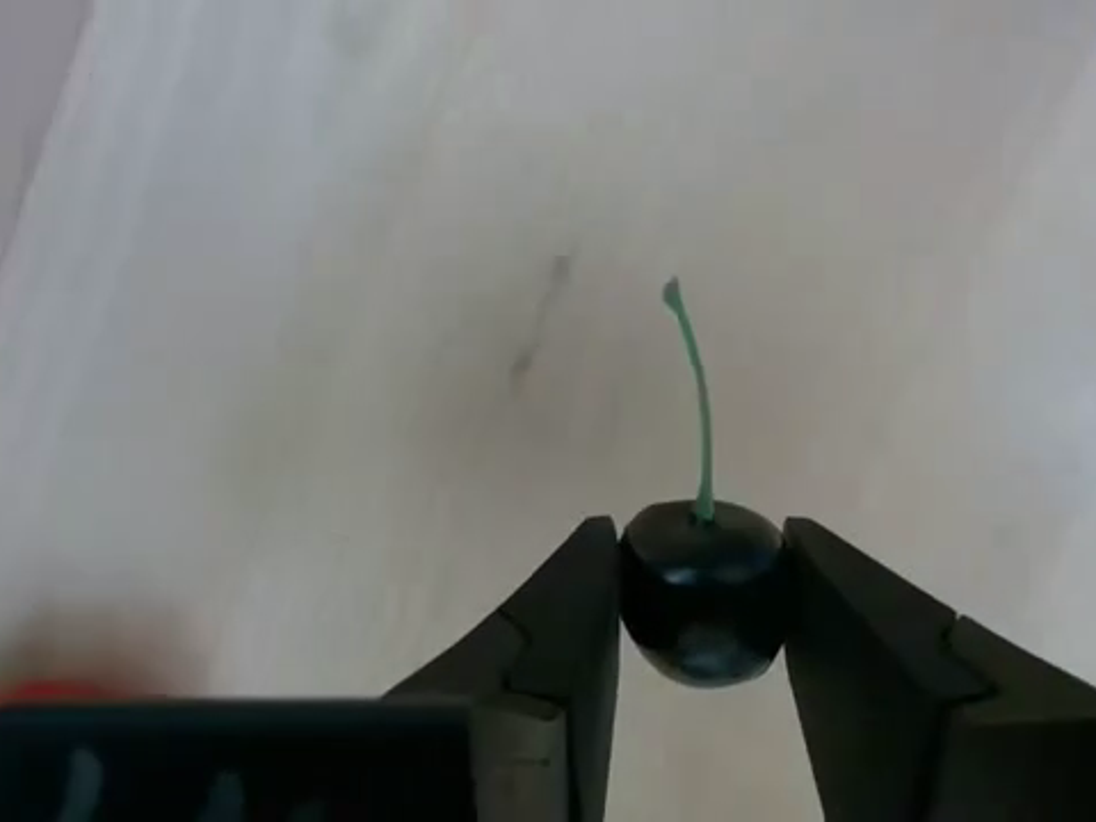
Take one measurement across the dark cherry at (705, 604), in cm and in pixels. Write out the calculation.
Physical size ≈ 2.0 cm
Edge pixels: (705, 521), (705, 686)
Size in the image = 686 - 521 = 165 px
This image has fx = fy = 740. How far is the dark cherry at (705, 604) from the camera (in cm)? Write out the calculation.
Distance from the camera = focal length · physical size / size in the image = 740 · 2.0 / 165 = 9.0 cm
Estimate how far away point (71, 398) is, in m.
0.111
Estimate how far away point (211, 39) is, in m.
0.104
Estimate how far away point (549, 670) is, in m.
0.062
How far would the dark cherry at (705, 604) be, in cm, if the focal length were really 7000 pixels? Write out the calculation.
Distance from the camera = focal length · physical size / size in the image = 7000 · 2.0 / 165 = 84.8 cm
